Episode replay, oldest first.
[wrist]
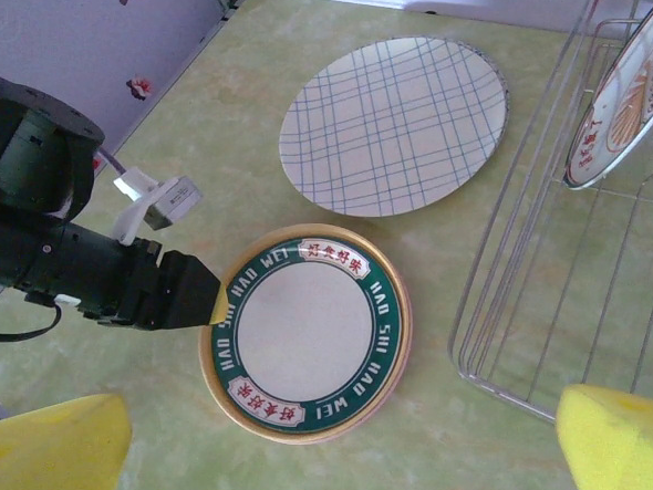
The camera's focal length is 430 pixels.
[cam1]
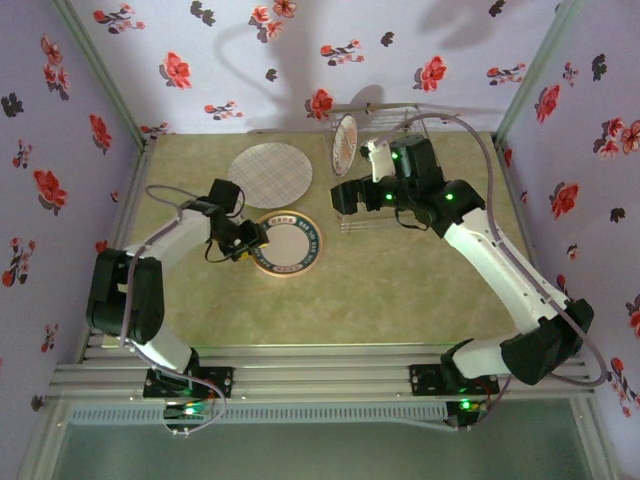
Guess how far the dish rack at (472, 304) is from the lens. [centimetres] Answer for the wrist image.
38.5
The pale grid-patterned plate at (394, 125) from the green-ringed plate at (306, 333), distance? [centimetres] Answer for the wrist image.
24.9
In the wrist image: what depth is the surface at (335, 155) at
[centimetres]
48.9
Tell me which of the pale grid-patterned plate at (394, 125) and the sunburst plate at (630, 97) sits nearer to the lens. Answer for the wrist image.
sunburst plate
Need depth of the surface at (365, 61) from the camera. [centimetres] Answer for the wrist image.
53.8
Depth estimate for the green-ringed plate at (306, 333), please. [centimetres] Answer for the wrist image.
40.6
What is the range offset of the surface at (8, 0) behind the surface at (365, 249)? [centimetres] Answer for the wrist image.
15.0
